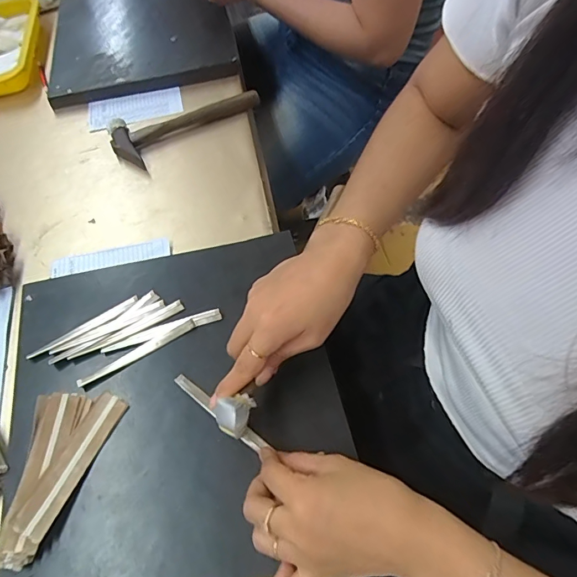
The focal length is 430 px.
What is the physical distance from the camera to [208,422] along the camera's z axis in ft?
1.24

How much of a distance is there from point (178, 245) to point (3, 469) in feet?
0.92

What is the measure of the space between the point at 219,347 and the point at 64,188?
328mm

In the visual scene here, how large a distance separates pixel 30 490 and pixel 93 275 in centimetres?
21.1

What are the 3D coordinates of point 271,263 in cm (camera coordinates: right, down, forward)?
(-2.3, -2.8, 46.1)

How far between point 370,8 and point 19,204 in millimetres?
538

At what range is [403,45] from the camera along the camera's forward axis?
0.62m

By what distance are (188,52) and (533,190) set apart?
1.952 feet

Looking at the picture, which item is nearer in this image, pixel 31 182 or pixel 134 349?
pixel 134 349

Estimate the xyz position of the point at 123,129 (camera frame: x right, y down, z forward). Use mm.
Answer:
(-233, -221, 559)

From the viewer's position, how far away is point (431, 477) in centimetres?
44.3

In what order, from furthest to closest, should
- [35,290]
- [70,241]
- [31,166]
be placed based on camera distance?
[31,166] → [70,241] → [35,290]

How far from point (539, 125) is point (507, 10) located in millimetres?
93

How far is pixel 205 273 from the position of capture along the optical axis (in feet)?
1.46

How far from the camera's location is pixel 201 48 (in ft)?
2.10

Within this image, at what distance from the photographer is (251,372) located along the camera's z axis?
1.098 feet

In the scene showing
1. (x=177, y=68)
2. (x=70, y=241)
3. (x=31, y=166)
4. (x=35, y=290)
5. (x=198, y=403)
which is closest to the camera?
(x=198, y=403)

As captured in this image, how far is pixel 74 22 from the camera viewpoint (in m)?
0.67

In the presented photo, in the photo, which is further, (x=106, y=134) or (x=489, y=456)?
(x=106, y=134)

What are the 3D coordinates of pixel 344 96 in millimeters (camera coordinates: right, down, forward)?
(88, -332, 744)

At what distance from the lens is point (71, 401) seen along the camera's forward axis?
1.217 feet

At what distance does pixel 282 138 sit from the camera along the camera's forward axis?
0.73 metres
